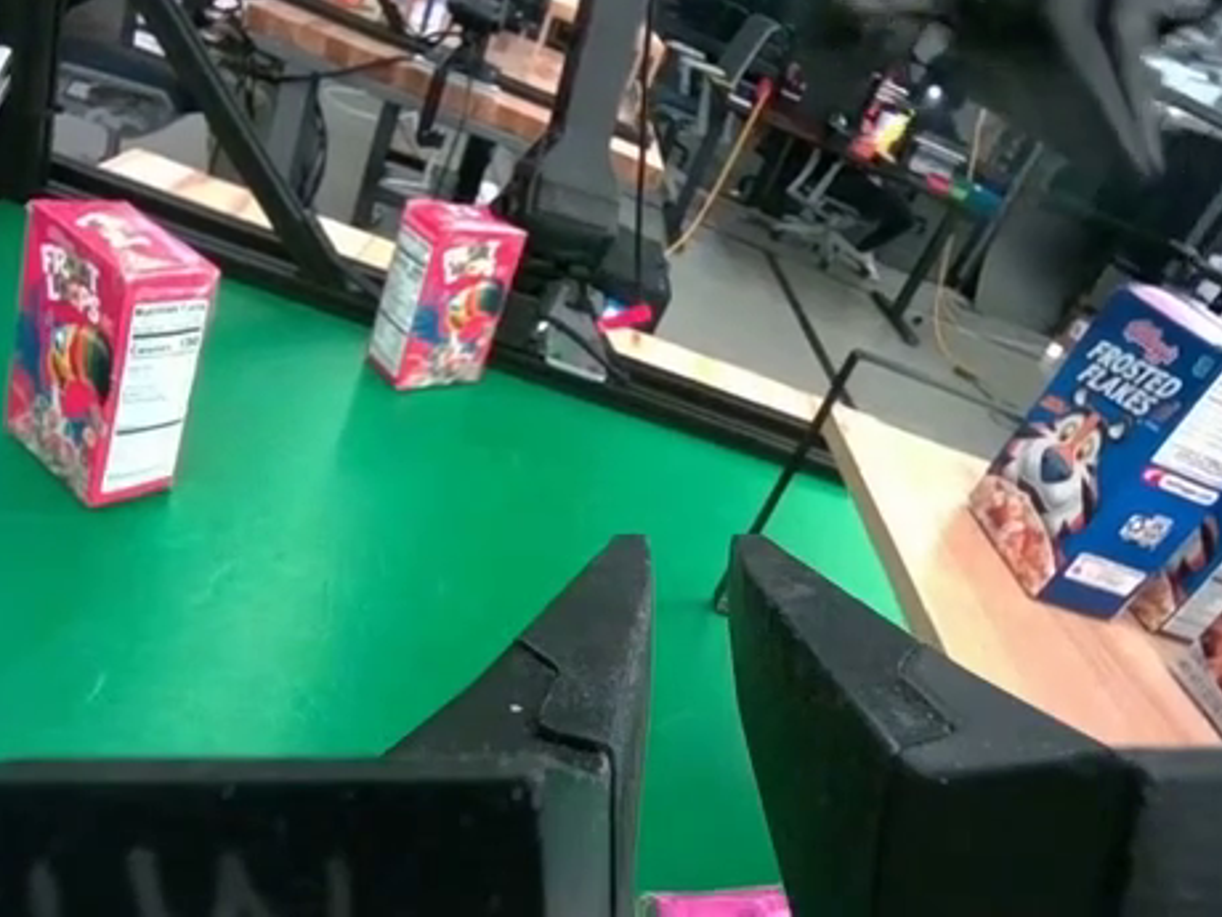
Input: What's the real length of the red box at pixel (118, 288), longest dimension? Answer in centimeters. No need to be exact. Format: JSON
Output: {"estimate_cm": 14}
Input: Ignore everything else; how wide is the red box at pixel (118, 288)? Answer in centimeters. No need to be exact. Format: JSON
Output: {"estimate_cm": 8}
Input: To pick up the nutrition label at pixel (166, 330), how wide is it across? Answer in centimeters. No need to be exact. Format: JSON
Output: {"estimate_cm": 3}
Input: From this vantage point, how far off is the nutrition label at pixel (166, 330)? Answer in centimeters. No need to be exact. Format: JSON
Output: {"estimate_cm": 38}
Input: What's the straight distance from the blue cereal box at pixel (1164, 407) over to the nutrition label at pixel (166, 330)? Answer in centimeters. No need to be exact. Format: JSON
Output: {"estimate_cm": 41}
